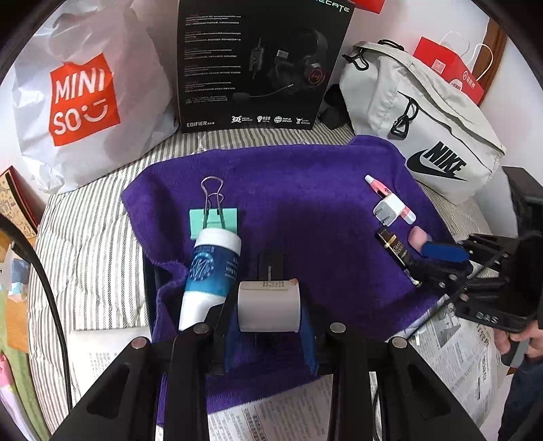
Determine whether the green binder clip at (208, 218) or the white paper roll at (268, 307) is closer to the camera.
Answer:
white paper roll
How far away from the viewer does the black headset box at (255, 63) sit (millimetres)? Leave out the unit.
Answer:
192
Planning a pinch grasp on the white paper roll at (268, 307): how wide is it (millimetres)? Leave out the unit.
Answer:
31
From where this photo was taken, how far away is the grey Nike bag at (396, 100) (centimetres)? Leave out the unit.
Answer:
20.9
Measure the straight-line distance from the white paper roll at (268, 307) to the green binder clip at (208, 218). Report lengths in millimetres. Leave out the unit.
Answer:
102
